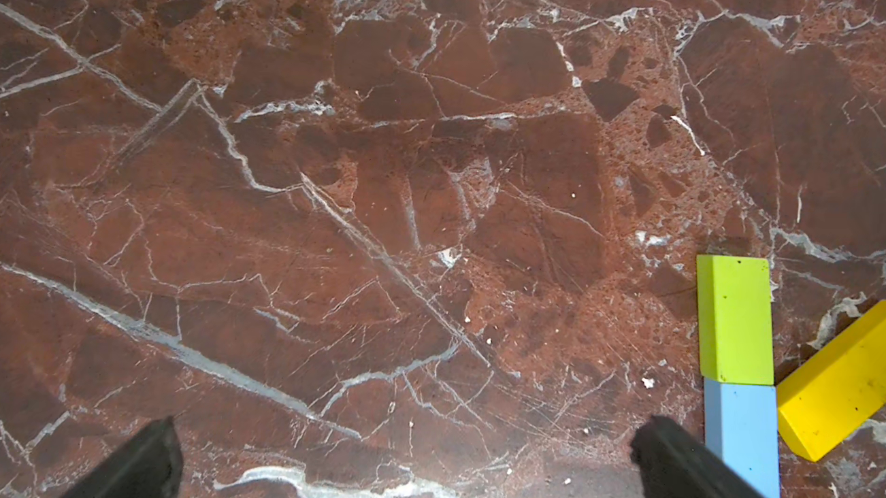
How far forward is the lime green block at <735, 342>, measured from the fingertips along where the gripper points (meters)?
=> About 0.113 meters
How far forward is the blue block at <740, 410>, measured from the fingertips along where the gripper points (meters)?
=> About 0.095 meters
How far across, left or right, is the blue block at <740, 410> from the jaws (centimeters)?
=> 16.8 centimeters to the right
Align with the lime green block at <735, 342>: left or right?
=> Right
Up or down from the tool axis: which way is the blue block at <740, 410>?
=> Down
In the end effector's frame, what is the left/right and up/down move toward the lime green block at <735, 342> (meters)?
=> 0.168 meters to the right; 0.087 meters down
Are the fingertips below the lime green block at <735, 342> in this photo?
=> Yes
